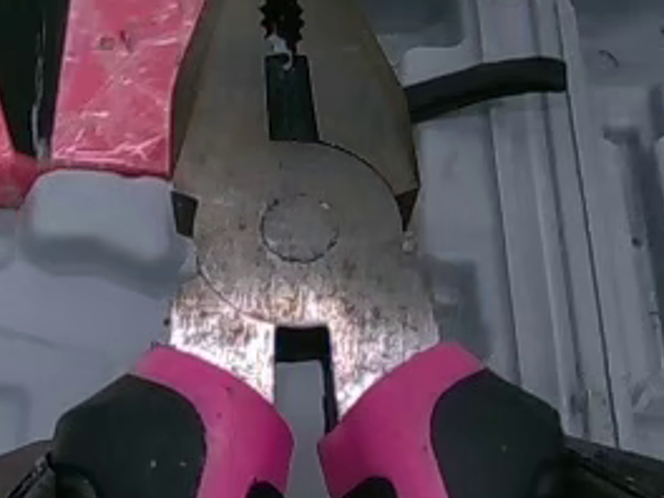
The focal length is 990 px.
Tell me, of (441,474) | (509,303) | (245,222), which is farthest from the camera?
(509,303)

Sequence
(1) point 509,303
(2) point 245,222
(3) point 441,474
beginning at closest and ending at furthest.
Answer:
1. (3) point 441,474
2. (2) point 245,222
3. (1) point 509,303

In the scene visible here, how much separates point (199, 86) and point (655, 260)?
112 millimetres

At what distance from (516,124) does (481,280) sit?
3.4 centimetres

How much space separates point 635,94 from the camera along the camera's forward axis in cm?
21.6

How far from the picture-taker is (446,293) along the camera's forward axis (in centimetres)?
19.1

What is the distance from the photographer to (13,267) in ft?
0.629

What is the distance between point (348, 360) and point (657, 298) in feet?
0.365

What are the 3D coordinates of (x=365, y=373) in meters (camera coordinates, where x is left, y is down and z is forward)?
(-0.003, 0.012, 0.096)

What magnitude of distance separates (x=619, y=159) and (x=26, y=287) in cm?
12.1

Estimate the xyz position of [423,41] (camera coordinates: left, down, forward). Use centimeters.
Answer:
(-2.0, -4.5, 22.9)

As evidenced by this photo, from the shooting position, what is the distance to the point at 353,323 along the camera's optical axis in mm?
100

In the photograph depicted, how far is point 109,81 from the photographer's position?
204 mm

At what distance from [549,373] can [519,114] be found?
0.056m

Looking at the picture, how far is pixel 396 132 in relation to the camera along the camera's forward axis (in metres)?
0.114

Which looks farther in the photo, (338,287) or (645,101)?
(645,101)

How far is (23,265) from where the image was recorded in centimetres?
19.2

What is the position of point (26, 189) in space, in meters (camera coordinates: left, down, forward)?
(0.062, -0.012, 0.198)

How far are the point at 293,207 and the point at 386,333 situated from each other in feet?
0.059

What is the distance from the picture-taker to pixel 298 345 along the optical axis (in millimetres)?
103

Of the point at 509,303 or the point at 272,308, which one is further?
the point at 509,303

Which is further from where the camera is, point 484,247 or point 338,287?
point 484,247

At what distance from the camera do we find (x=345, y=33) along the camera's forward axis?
12.1 centimetres
